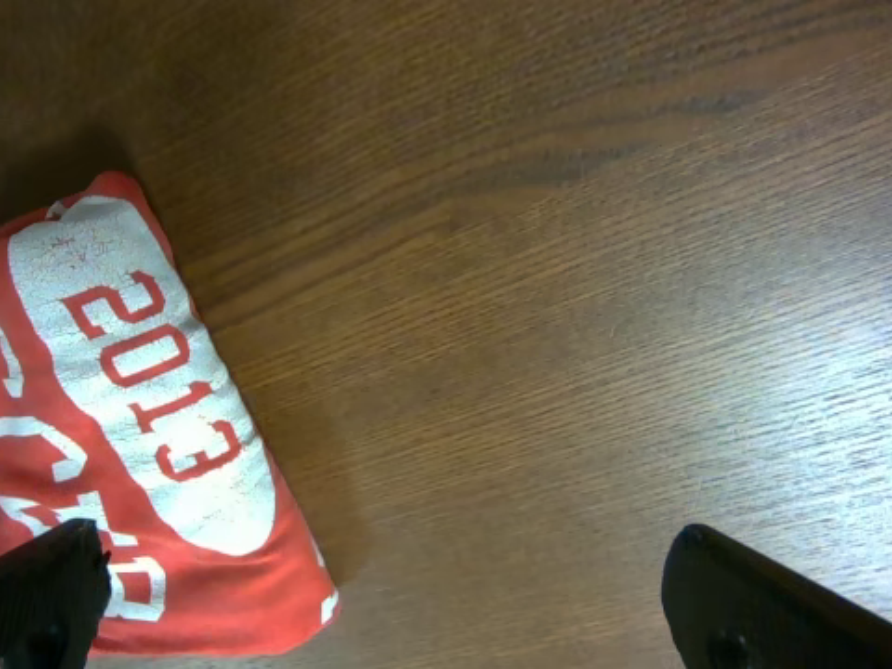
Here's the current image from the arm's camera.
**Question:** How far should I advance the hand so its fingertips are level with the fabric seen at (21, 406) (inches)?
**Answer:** 4.3

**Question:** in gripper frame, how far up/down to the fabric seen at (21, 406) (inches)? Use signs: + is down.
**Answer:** 1.6

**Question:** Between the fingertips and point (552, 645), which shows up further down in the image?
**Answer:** point (552, 645)

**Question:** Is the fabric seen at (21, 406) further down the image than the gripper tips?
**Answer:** no

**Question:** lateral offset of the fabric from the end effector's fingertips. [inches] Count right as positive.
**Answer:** -5.1

